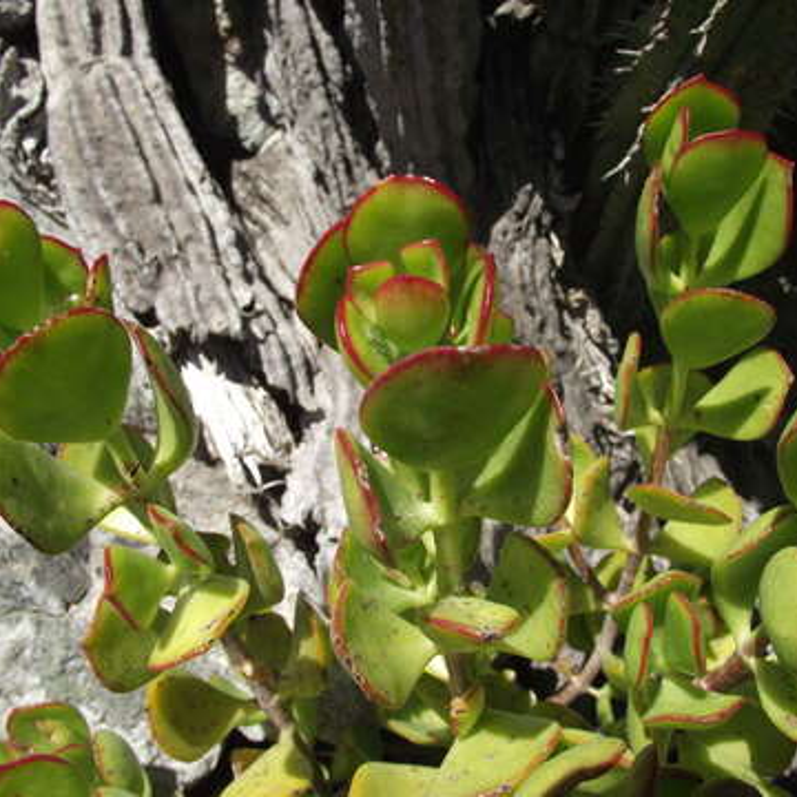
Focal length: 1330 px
[request] checking depth order, the surface at [116, 488] or the thick green leaf at [452, 404] nearer the camera?
[reply] thick green leaf at [452, 404]
[request] Need depth of the green stem at [450, 570] from the camera. Answer in m. Digits only.
[reply] 0.334
[request] how far away is the surface at [359, 333] from the camera in this shot
Answer in m. Digits only.
[reply] 0.307
[request] Work out how far the surface at [368, 629] is from the camera's viewpoint. Answer in m. Digits only.
[reply] 0.325
